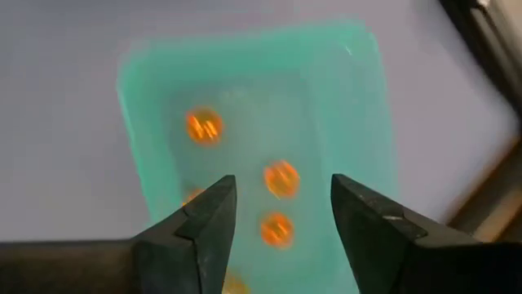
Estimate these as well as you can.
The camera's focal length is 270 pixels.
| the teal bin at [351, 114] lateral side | Right. |
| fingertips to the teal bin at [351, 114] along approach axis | 10.5 cm. |
